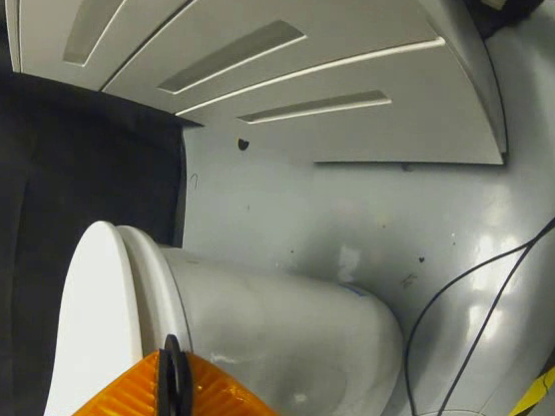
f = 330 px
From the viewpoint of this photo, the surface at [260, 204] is 652 millimeters away.
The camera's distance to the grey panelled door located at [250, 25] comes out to 158 millimeters.
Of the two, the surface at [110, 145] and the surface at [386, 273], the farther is the surface at [110, 145].
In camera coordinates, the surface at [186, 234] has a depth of 846 millimeters.
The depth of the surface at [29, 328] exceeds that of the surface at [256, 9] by 505 millimeters.
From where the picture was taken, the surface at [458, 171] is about 384 millimeters away.
